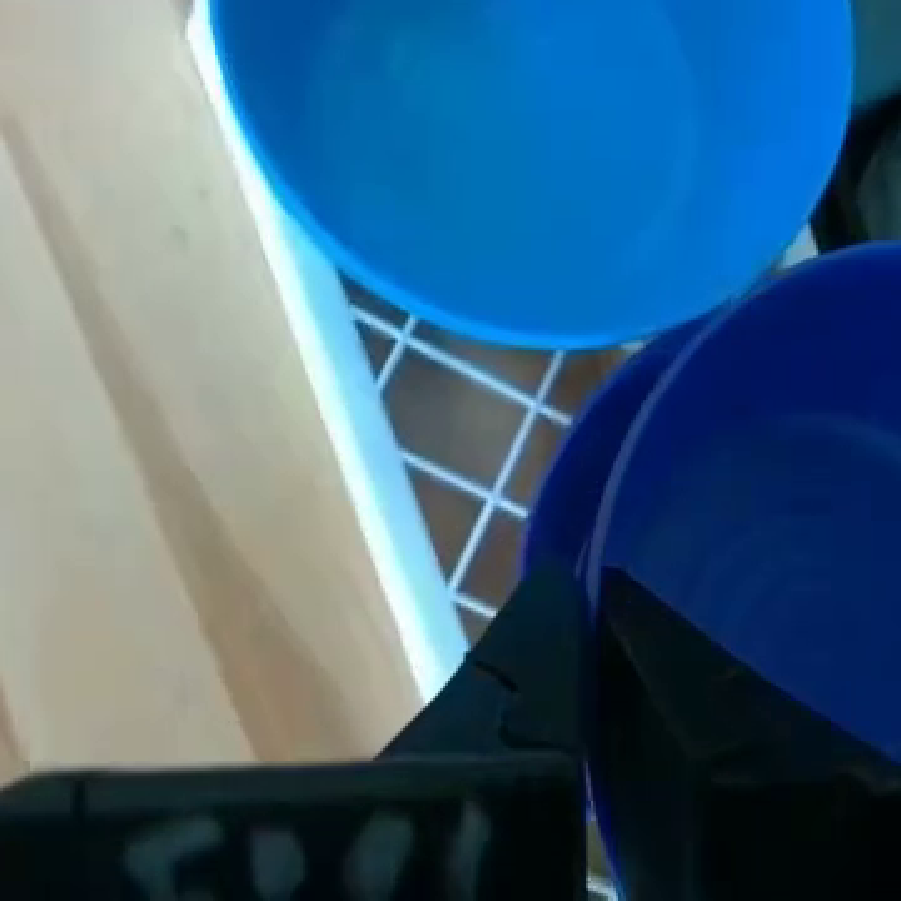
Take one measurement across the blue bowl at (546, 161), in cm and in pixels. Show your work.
Real size ≈ 10.2 cm
Opposite edges: (266, 173), (827, 173)
Apparent size = 827 - 266 = 561 px
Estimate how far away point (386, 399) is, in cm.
19.1
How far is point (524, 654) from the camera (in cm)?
7.7
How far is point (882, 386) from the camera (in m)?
0.14
